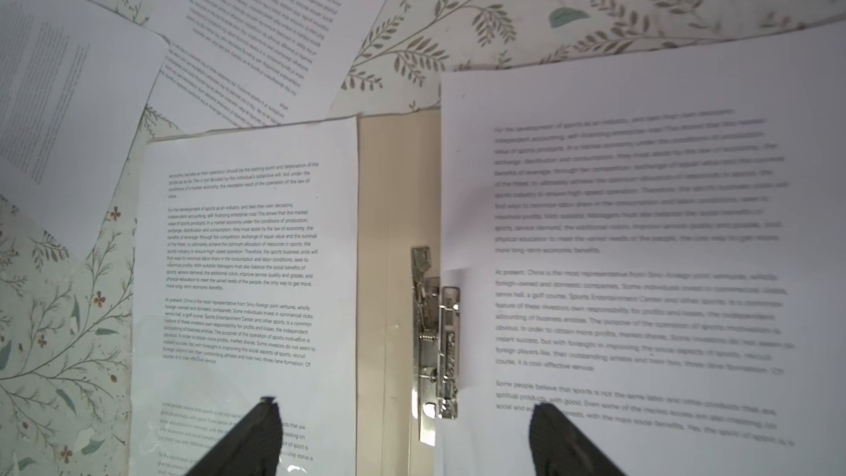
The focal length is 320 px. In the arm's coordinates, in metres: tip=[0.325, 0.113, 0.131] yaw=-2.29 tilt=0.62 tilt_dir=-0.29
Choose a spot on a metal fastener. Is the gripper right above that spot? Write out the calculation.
Metal fastener: pixel (434, 339)
Spot straight below the gripper: (448, 348)
Error right in the image ≈ -0.013 m
Error up in the image ≈ 0.001 m
Image right, in the arm's axes = (cos(yaw), sin(yaw)) = (cos(-2.29), sin(-2.29)) = (-0.659, -0.752)
Image up, in the arm's axes = (-sin(yaw), cos(yaw)) = (0.752, -0.659)
Move = error right · image right + error up · image up = -0.013 · (-0.659, -0.752) + 0.001 · (0.752, -0.659) = (0.009, 0.009) m
New position = tip + move = (0.325, 0.113) + (0.009, 0.009) = (0.334, 0.122) m
Length of the move = √(0.009² + 0.009²) = 0.013 m
Lined up (within 0.02 m)? 0.013 < 0.02, so yes
